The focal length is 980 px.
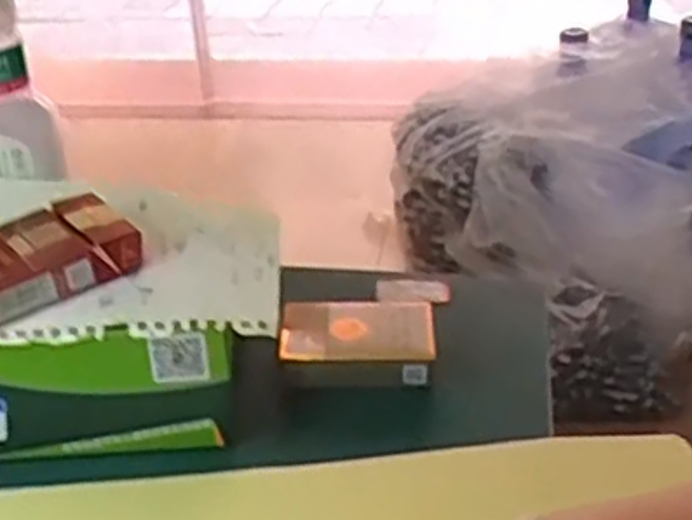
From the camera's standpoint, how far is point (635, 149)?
1.650 m

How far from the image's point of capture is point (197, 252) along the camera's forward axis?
0.532 meters

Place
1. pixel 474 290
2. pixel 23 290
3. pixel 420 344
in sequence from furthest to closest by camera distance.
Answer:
pixel 474 290 → pixel 420 344 → pixel 23 290

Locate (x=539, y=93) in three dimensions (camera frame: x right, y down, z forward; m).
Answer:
(0.329, -0.283, 1.669)

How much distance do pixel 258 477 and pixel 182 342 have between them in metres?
0.081

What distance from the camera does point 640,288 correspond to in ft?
5.116

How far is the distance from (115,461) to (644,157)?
1.324 meters

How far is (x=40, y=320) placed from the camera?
48.3cm

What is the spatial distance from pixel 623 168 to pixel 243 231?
121.7cm

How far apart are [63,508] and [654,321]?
123.3 cm

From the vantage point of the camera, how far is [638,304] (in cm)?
154.8

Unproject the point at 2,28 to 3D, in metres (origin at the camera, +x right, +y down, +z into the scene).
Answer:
(-0.198, -0.133, 0.564)

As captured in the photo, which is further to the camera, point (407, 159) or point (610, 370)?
point (407, 159)

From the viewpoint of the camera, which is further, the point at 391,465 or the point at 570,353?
the point at 570,353

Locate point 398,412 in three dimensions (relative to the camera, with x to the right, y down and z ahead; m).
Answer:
(0.031, 0.092, 0.589)

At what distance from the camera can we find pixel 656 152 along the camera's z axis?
1676mm

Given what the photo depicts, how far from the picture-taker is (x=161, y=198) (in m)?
0.566

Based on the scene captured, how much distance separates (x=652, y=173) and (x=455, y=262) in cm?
37.6

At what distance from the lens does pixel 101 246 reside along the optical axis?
0.496 meters

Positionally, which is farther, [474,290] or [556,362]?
[556,362]

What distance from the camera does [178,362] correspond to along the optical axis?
48.5cm

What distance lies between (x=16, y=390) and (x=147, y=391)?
0.065 metres

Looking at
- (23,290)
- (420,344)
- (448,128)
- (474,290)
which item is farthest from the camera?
(448,128)
